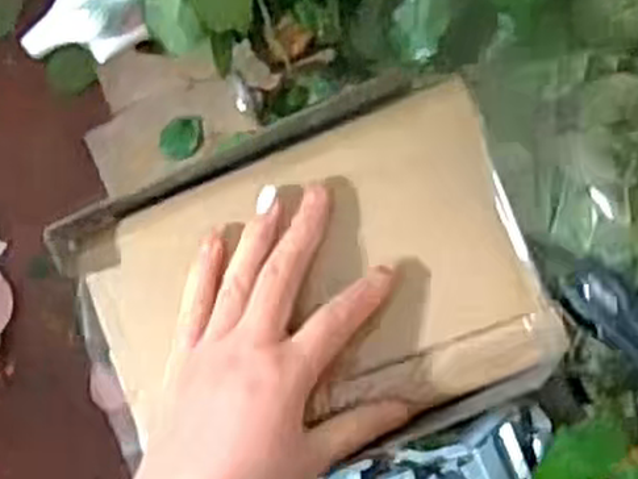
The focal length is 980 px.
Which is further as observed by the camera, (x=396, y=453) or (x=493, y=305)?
(x=396, y=453)

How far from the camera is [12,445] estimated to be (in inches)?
25.85

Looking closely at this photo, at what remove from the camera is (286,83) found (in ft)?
2.020

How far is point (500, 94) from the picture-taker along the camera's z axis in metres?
0.508

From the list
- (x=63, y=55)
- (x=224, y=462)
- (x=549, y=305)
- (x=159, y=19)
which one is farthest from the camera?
(x=63, y=55)

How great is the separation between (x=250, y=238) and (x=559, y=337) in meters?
0.157

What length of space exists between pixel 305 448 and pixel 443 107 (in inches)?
7.19

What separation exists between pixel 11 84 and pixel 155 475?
35.4cm

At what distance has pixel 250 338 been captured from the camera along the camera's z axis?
456 mm

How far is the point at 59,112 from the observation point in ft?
2.212

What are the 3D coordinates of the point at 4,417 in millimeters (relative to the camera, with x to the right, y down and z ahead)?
(-212, 120, 657)

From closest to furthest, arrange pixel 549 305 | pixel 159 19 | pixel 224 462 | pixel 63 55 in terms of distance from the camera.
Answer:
pixel 224 462
pixel 549 305
pixel 159 19
pixel 63 55

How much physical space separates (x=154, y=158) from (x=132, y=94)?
0.045 meters

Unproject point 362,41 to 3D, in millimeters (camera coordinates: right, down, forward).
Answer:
(27, -122, 614)

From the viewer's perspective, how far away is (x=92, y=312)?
1.620ft

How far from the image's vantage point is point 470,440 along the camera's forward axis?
2.016 ft

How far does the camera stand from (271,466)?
0.438 m

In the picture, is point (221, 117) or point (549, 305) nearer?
point (549, 305)

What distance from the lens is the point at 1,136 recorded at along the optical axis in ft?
2.216

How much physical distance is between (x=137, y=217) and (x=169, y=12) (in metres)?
0.144

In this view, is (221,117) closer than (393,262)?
No

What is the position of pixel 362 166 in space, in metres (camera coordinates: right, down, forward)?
(0.022, -0.037, 0.497)

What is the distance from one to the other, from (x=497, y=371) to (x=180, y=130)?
26.3 centimetres
